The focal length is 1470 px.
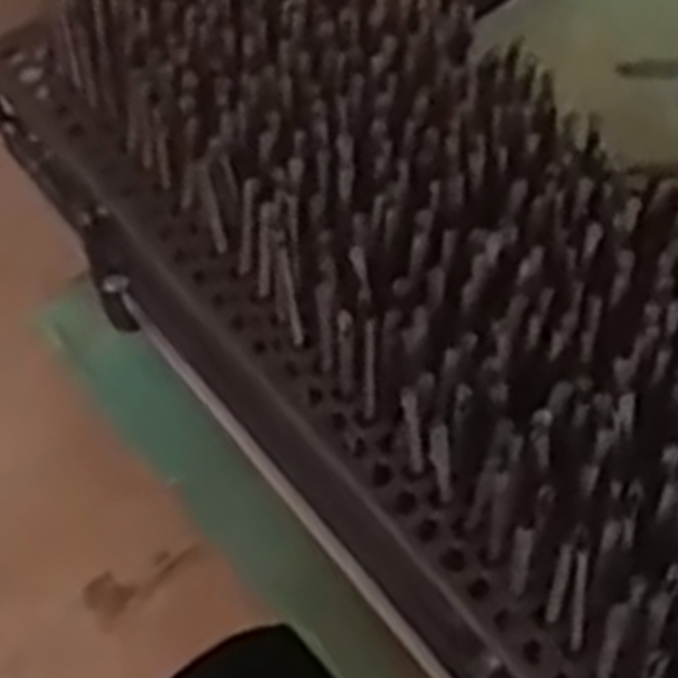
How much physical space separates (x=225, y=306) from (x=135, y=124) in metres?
0.071

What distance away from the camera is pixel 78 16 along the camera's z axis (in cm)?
51.6

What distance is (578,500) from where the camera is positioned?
380mm

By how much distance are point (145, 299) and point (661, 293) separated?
18.9cm

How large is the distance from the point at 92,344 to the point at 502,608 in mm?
226

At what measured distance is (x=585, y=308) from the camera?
1.357ft

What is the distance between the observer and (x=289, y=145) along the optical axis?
17.95 inches

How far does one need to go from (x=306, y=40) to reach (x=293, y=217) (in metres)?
0.074

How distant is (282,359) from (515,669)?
124mm

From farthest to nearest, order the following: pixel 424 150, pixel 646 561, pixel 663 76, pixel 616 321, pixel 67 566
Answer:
pixel 67 566
pixel 663 76
pixel 424 150
pixel 616 321
pixel 646 561

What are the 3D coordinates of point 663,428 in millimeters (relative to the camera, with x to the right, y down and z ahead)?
(87, 24, 388)

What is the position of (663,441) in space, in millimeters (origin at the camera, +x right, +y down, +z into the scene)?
(86, 27, 386)

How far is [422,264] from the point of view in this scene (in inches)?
16.72

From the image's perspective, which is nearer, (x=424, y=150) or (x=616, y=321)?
(x=616, y=321)

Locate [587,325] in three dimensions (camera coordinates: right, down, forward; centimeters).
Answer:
(7.0, -0.4, 41.0)

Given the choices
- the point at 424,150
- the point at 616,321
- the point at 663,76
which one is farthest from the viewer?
the point at 663,76

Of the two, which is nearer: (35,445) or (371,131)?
(371,131)

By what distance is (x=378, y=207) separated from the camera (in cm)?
43.8

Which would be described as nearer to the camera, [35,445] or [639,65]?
[639,65]

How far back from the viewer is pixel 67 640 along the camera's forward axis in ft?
3.835

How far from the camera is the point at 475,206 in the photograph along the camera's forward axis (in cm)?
43.8

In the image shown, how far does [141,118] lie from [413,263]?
4.79 inches

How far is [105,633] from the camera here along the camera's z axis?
1169 mm
